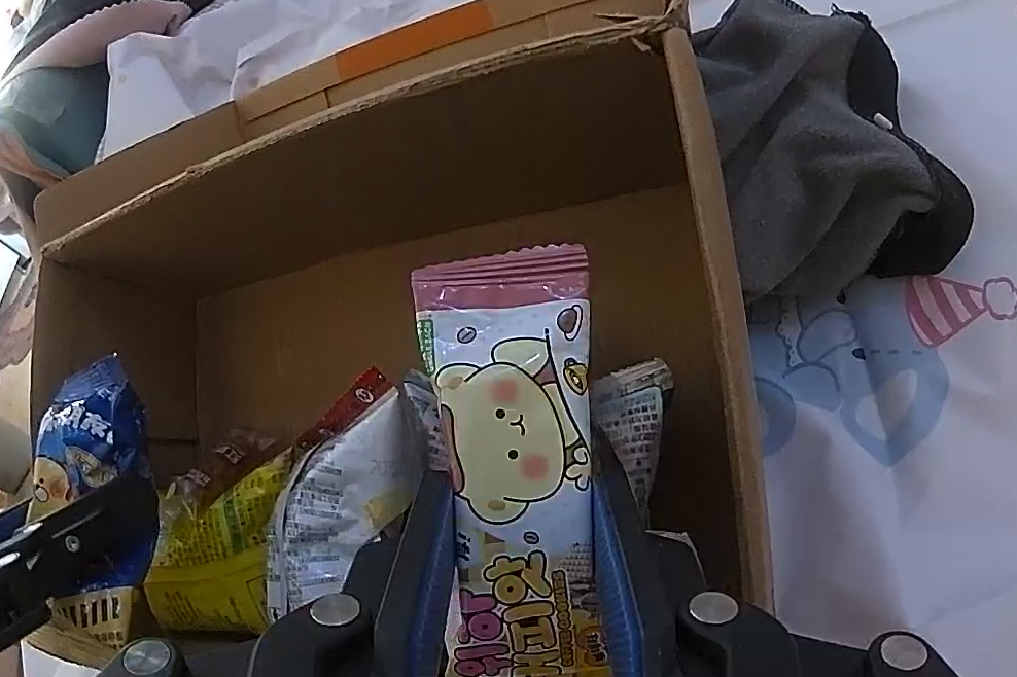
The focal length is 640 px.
Measured along the camera's axes, the move that sends the grey garment located at <819, 185> to where the cardboard box located at <248, 283> is comes to 25.1 cm left, 3.0 cm down and 9.0 cm forward.
Toward the grey garment located at <819, 185>, the cream bear must move in the image in this vertical direction: up.
Pushing the cardboard box located at <248, 283> to the cream bear moves it, in depth from the camera, closer
